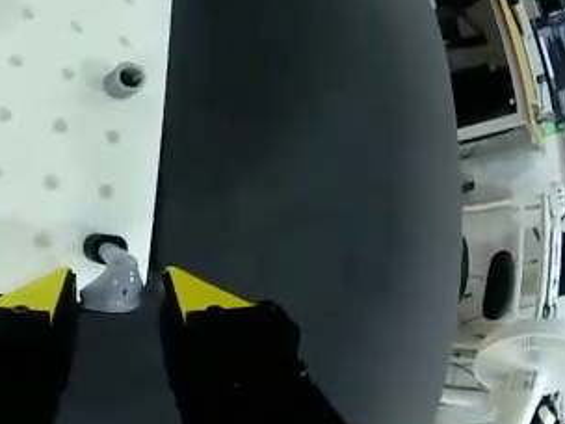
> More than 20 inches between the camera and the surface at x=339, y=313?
nope
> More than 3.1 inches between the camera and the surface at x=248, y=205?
yep
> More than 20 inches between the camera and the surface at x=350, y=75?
nope
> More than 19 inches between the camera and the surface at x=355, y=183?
nope
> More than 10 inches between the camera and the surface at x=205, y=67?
nope
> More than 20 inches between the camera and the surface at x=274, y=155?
nope
